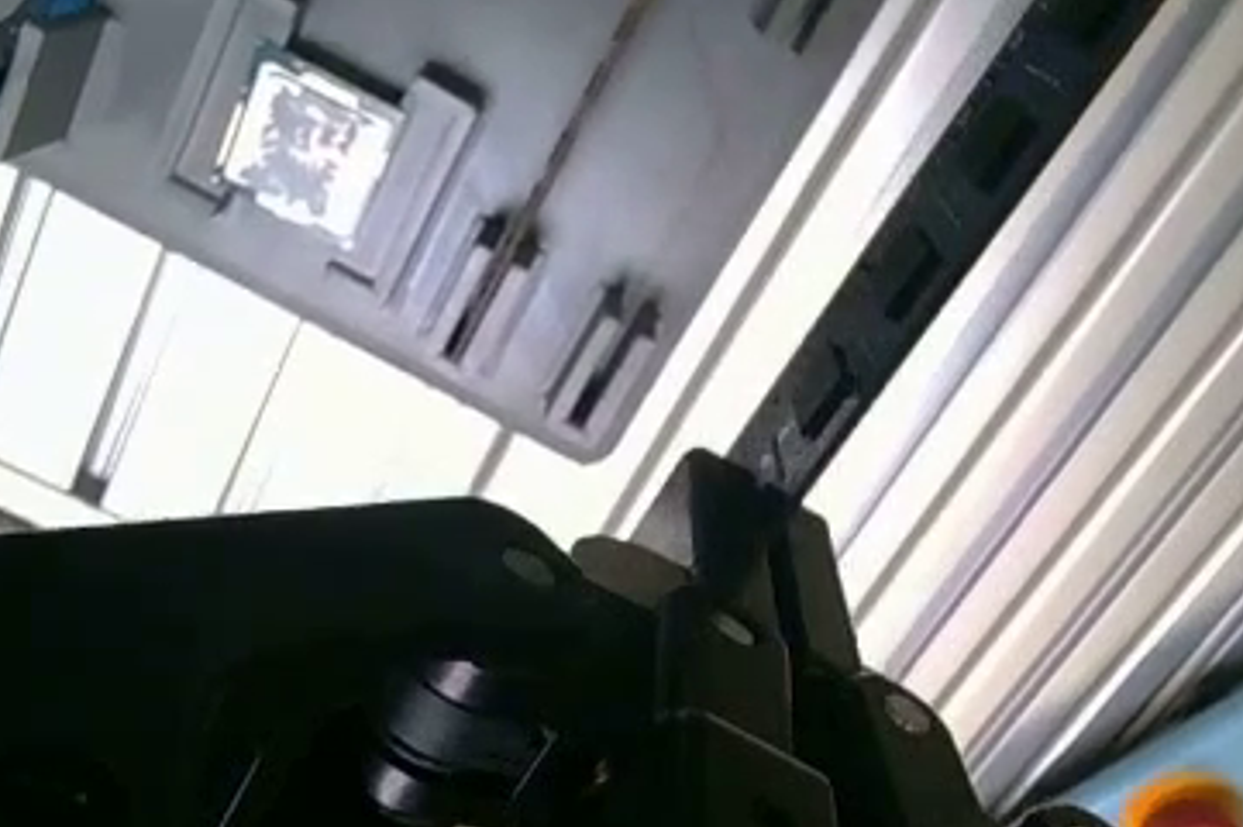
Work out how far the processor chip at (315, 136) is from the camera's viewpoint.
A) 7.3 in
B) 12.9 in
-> B
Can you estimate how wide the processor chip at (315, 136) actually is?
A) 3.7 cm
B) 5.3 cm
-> A
